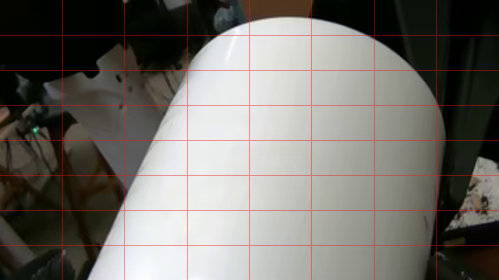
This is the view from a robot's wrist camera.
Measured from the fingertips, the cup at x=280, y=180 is 3.0 cm away.
